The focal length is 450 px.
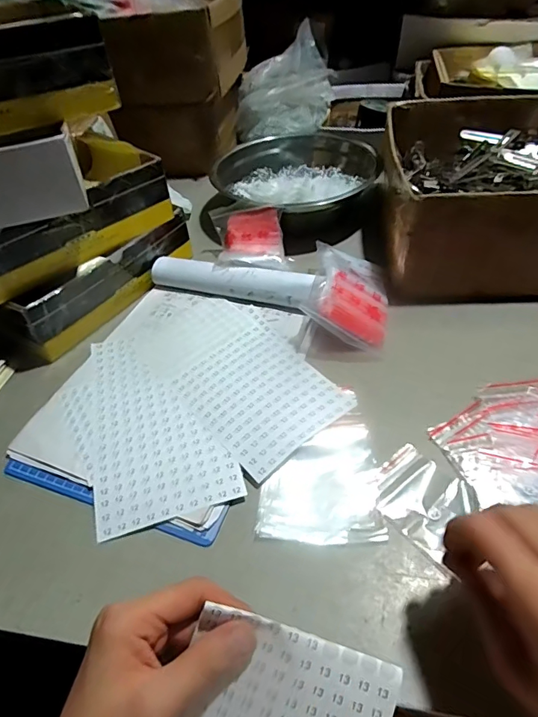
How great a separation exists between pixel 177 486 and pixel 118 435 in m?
0.086

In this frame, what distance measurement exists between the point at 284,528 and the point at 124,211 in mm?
382

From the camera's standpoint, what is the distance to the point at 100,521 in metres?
0.363

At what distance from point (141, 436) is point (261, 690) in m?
0.227

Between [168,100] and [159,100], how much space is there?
0.015m

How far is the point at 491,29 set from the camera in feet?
2.561

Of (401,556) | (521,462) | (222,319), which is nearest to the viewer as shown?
(401,556)

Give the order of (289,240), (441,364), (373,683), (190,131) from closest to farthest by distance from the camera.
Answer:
(373,683)
(441,364)
(289,240)
(190,131)

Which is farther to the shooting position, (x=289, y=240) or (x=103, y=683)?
(x=289, y=240)

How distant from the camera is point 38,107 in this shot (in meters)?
0.397

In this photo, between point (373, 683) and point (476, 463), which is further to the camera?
point (476, 463)

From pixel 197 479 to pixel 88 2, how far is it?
75.3 centimetres

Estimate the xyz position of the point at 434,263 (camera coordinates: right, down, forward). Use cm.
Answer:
(18.6, -10.7, 50.5)

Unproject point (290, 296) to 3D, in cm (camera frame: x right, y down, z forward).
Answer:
(2.5, -7.1, 51.2)

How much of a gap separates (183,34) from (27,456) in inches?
25.57

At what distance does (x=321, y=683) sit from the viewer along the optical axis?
0.859 feet

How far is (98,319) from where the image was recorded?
53.5 centimetres

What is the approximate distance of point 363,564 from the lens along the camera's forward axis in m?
0.328

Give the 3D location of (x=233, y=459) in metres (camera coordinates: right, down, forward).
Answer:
(-0.031, 0.088, 0.393)

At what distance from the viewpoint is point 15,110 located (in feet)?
1.269

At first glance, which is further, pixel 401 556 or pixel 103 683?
pixel 401 556

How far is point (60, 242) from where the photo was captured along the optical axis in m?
0.472

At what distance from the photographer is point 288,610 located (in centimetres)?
31.4
